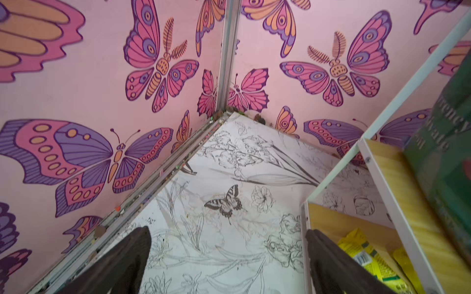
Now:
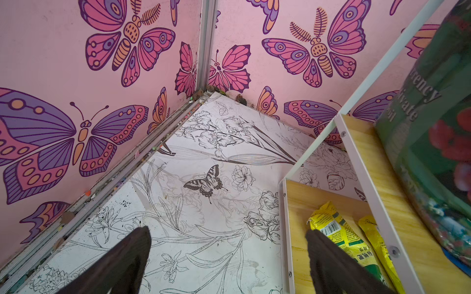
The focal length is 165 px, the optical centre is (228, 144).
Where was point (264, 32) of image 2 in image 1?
[282, 56]
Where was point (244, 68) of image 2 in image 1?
[262, 90]
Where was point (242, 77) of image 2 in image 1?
[260, 98]
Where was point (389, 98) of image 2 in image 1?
[421, 116]
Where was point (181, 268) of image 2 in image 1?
[201, 290]
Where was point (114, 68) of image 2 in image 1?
[146, 97]
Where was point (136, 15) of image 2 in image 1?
[166, 52]
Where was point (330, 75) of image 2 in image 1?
[352, 94]
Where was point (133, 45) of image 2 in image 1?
[163, 77]
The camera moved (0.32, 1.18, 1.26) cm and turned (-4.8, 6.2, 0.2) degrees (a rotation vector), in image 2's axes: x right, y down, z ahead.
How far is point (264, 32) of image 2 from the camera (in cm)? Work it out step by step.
Same point in image 1: (282, 56)
Lens distortion: small, but non-square pixels can throw off triangulation
Depth ≈ 45.2 cm
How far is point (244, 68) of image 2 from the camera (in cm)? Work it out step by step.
Same point in image 1: (262, 90)
Lens distortion: small, but non-square pixels can throw off triangulation
Depth ≈ 53.2 cm
